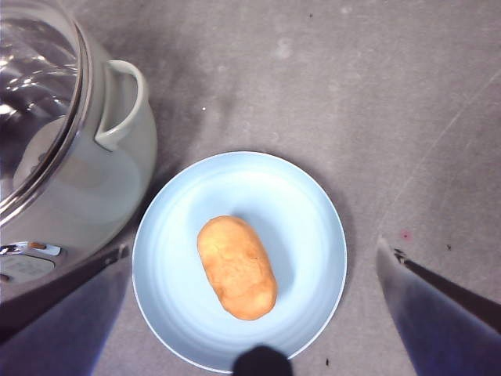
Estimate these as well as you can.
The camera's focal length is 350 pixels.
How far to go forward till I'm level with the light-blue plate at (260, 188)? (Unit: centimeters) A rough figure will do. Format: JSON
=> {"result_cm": 22}
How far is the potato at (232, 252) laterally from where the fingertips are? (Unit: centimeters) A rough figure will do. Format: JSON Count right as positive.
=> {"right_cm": -2}
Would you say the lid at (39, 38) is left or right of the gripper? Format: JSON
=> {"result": "left"}
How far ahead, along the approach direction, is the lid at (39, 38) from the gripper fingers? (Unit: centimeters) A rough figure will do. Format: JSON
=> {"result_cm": 24}
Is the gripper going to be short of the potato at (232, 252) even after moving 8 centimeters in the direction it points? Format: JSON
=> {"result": true}
